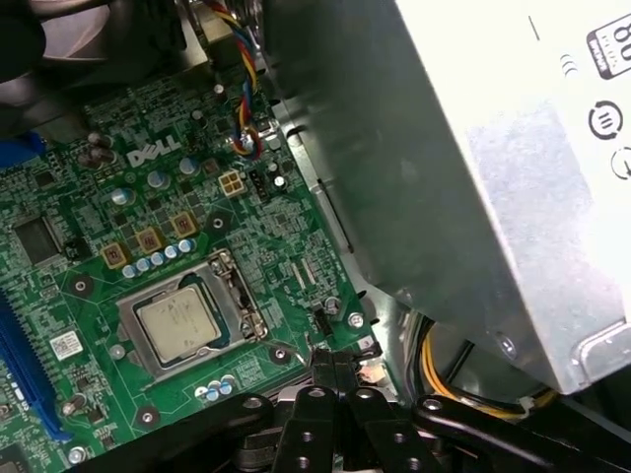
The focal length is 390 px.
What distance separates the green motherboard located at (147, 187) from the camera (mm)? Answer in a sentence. The green motherboard located at (147, 187) is at a depth of 197 mm.
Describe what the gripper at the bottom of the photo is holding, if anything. The gripper doesn't appear to be holding anything.
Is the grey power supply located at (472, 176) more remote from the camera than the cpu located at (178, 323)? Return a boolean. False
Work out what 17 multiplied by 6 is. 17 multiplied by 6 is 102.
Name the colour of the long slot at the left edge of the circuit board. Blue
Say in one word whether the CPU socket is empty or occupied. Occupied
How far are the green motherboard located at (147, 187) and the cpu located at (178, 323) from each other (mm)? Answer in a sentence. As the crow flies, the green motherboard located at (147, 187) to the cpu located at (178, 323) is 70 mm.
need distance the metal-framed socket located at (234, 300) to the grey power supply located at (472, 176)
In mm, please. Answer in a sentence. The real-world distance between the metal-framed socket located at (234, 300) and the grey power supply located at (472, 176) is approximately 156 mm.
